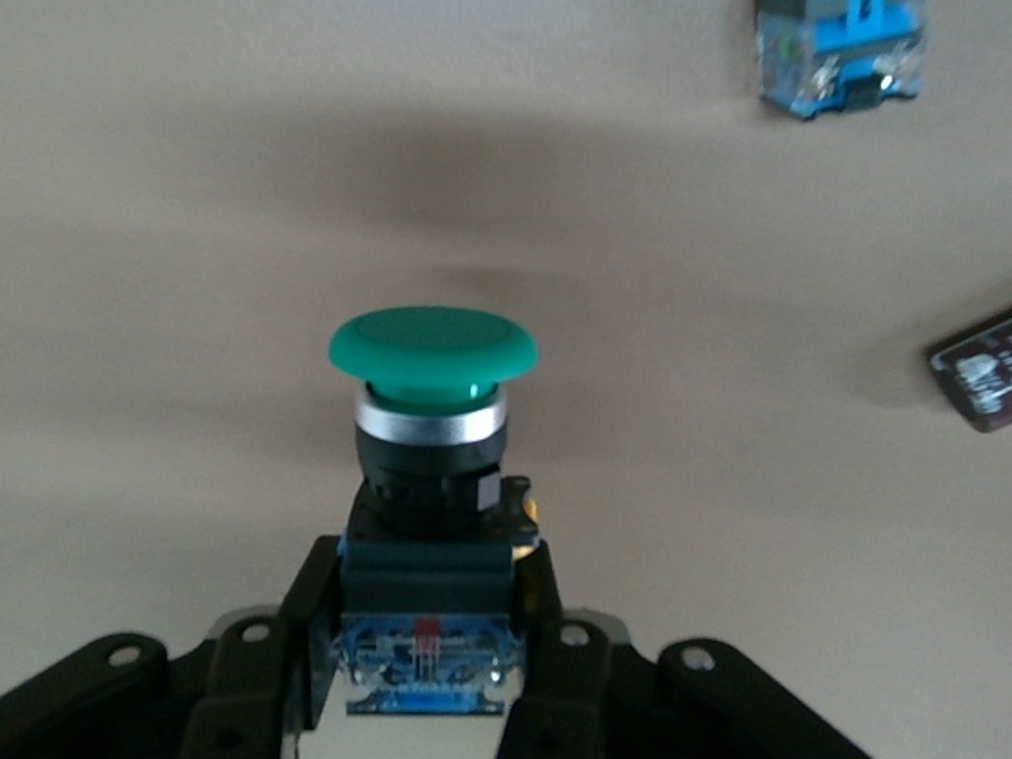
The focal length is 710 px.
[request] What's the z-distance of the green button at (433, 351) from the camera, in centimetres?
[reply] roughly 13.5 centimetres
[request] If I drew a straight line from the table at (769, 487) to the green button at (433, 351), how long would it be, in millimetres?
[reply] roughly 182 millimetres
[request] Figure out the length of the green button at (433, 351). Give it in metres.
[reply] roughly 0.041 metres
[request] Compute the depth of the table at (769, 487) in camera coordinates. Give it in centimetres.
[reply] roughly 26.3 centimetres
